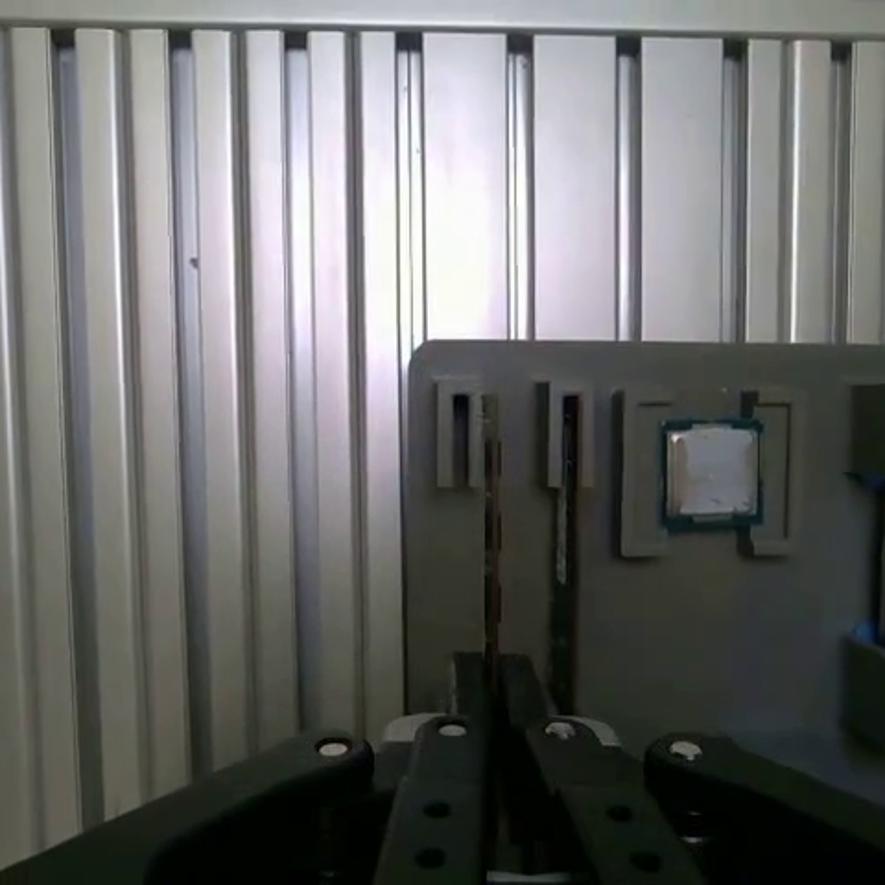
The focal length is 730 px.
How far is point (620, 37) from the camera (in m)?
0.257
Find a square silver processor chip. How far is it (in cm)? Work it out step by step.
Location: (714, 460)
Edge pixels: (712, 424), (712, 520)
Apparent size = 520 - 424 = 96 px
Physical size ~ 3.3 cm
Distance = focal length * physical size / apparent size = 730 * 3.3 / 96 = 25.1 cm
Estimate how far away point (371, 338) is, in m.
0.258
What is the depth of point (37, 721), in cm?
26.0
